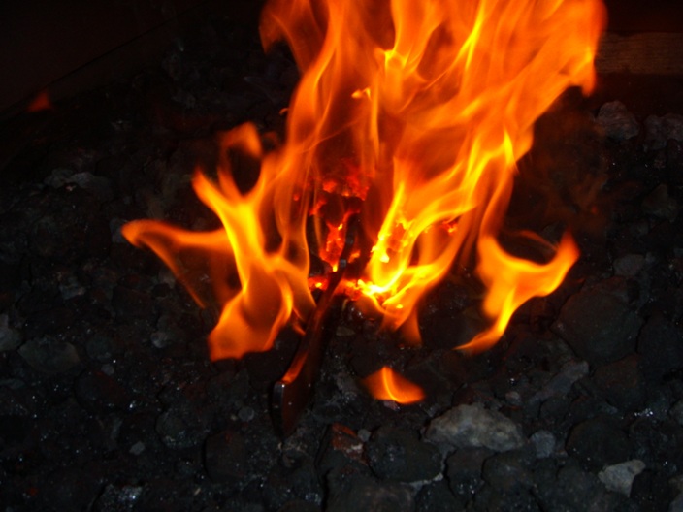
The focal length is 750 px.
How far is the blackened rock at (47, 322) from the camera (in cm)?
83.6
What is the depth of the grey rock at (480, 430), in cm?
70.9
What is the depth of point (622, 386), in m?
0.735
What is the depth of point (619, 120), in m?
1.179
